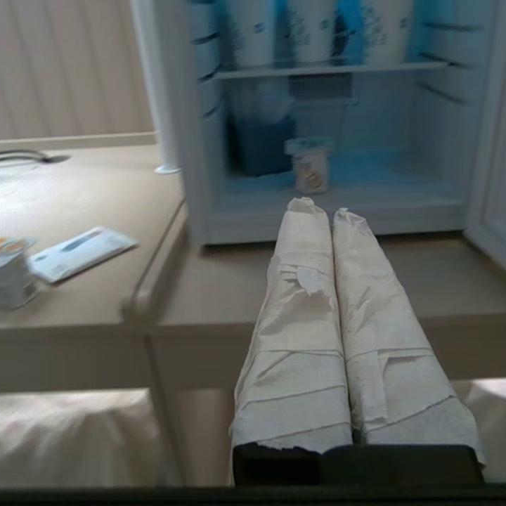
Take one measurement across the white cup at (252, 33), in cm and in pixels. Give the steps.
Physical size ≈ 5.9 cm
Opposite edges: (229, 33), (274, 33)
Size in pixels = 274 − 229 = 45 px
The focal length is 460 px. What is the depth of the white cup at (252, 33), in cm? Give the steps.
Distance from the camera = focal length × physical size / size in pixels = 460 × 5.9 / 45 = 60.3 cm
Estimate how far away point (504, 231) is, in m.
0.486
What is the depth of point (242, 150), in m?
0.656
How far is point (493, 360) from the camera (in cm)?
50.0
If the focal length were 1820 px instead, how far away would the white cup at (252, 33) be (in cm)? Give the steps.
Distance from the camera = focal length × physical size / size in pixels = 1820 × 5.9 / 45 = 238.6 cm
